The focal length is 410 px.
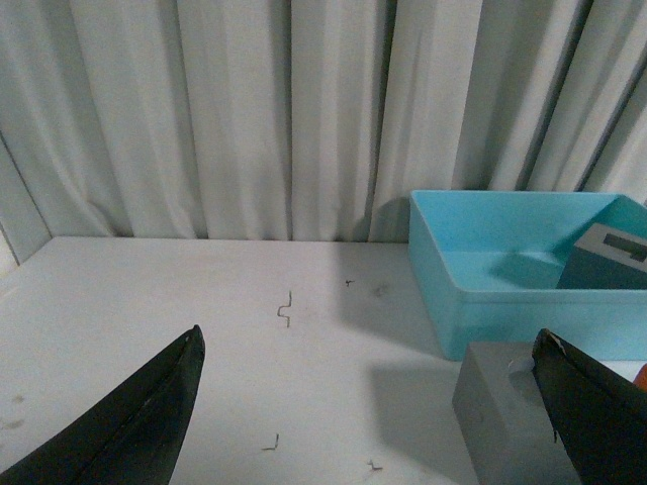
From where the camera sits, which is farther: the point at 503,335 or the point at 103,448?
the point at 503,335

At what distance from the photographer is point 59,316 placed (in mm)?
492

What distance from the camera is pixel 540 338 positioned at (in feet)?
0.321

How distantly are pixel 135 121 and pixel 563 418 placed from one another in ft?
1.873

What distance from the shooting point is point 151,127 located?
53.2 cm

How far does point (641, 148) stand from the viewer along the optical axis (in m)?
0.545

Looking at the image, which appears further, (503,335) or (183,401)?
(503,335)

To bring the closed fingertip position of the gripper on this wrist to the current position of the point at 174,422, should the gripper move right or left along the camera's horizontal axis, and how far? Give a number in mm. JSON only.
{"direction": "left", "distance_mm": 40}

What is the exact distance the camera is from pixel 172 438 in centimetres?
8.4

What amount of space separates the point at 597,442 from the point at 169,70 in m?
0.555

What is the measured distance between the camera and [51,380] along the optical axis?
0.410m

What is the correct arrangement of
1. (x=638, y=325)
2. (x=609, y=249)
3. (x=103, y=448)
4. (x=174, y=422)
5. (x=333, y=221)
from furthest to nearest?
(x=333, y=221) > (x=609, y=249) > (x=638, y=325) > (x=174, y=422) > (x=103, y=448)

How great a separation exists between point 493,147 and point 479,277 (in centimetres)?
18.4

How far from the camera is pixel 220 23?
18.23 inches

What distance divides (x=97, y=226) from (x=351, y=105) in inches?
17.22

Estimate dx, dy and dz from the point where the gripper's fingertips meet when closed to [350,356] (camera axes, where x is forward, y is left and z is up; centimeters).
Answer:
(34.0, -2.0, -9.6)

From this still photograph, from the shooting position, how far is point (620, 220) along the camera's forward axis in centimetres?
57.4

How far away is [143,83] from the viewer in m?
0.503

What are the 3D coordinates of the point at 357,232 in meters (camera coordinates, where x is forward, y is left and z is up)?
(0.636, -0.053, 0.025)

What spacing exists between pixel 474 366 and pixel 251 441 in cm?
20.3

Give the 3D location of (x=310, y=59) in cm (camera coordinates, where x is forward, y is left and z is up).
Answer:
(47.7, 1.5, 22.5)

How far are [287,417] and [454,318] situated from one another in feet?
0.613

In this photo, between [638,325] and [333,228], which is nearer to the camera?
[638,325]

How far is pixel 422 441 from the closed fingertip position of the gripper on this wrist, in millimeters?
303

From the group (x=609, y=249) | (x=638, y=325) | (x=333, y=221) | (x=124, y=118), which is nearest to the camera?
(x=638, y=325)

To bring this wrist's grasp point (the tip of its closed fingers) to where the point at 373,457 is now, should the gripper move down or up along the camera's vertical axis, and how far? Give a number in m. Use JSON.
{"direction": "down", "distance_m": 0.156}

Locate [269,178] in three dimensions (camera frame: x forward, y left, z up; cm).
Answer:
(58.0, 7.8, 10.1)
